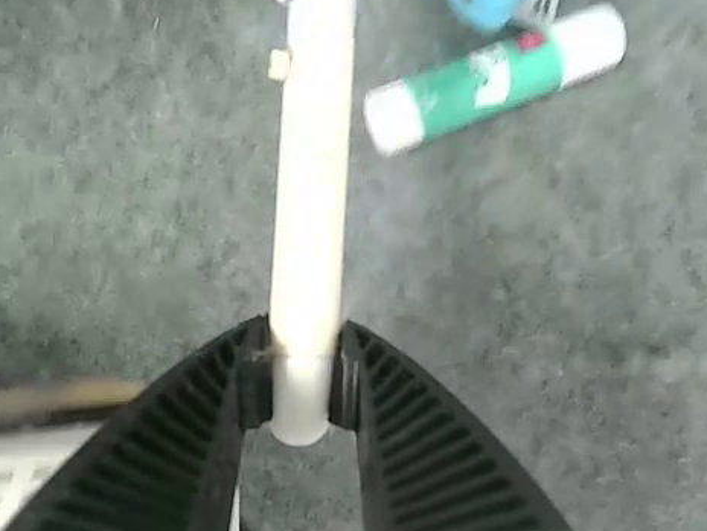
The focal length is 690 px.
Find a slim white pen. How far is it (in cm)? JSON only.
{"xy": [313, 127], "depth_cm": 12.5}
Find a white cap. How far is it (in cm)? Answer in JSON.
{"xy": [593, 43], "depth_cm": 23.3}
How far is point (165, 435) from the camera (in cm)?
9.6
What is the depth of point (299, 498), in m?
0.25
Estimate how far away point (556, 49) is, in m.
0.23
